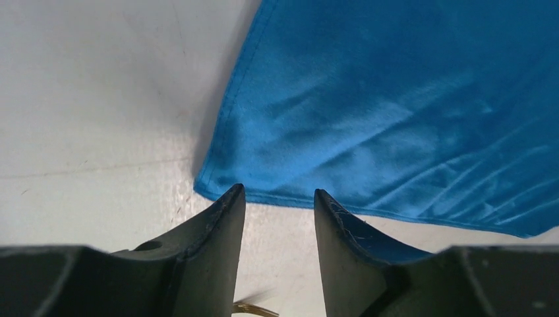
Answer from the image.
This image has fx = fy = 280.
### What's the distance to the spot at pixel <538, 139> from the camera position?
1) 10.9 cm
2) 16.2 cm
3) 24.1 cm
3

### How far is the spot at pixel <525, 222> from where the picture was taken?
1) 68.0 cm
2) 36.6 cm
2

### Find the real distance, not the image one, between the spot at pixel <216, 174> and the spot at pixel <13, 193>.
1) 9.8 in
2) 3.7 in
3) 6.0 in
2

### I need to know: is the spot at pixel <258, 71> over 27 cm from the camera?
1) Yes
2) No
2

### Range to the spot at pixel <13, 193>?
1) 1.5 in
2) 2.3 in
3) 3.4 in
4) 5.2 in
4

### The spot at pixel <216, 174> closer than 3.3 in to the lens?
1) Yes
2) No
2

